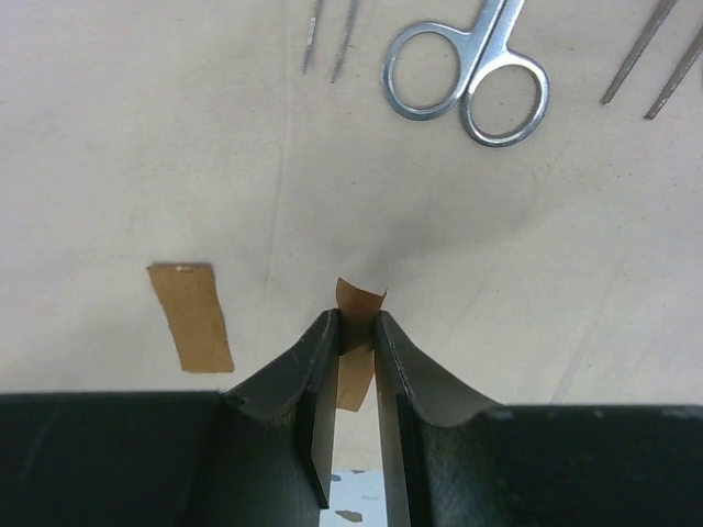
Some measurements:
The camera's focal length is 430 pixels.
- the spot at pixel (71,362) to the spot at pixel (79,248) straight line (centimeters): 7
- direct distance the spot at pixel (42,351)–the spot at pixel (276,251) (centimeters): 13
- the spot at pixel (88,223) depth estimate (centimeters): 16
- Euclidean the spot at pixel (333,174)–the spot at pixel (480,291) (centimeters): 8
